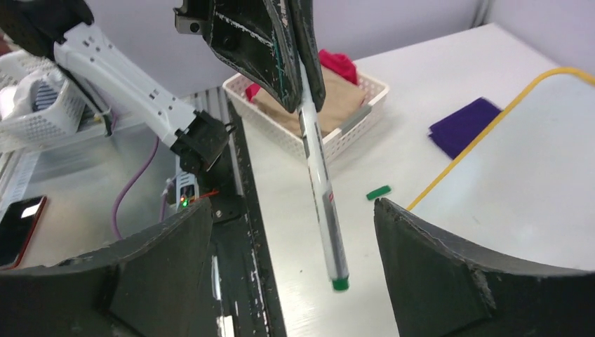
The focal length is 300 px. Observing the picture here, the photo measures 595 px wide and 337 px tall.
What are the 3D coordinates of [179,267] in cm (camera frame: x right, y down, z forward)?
(-4.0, 3.4, 10.5)

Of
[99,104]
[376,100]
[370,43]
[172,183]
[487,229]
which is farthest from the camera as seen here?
[370,43]

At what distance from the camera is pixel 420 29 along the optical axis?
826mm

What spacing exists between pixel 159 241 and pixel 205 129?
416 mm

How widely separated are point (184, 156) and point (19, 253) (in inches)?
14.80

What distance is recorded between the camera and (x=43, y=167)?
69.9 cm

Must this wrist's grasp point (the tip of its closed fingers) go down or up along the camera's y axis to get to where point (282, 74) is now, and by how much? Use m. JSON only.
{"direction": "up", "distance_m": 0.066}

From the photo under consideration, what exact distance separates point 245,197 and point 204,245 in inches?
17.11

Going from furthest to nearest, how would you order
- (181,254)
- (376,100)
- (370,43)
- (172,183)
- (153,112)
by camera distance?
1. (370,43)
2. (172,183)
3. (376,100)
4. (153,112)
5. (181,254)

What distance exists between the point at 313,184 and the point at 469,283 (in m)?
0.095

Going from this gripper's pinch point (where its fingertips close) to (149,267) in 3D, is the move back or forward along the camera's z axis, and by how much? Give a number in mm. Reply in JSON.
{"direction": "back", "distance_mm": 66}

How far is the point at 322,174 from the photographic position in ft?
0.506

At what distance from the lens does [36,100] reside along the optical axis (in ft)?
2.363

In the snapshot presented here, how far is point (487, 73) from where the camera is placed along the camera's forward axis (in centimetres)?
67.7

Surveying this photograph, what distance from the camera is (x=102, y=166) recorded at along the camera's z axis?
2.211 feet

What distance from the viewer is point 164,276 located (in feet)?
0.305

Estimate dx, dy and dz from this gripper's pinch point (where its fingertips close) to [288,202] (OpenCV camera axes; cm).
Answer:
(-1.1, 4.2, 39.4)

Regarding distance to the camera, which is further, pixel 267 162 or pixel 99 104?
pixel 99 104

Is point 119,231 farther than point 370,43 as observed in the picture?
No

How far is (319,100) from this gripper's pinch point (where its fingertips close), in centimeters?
5.6

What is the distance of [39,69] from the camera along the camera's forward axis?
777mm

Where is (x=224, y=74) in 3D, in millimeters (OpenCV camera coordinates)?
(-182, -243, 776)

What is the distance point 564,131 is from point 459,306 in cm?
31.9

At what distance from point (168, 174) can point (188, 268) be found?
0.563 m

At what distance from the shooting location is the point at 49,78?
27.83 inches

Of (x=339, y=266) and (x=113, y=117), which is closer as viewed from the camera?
(x=339, y=266)

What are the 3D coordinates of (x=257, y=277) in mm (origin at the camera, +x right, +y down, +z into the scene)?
(-60, 166, 466)
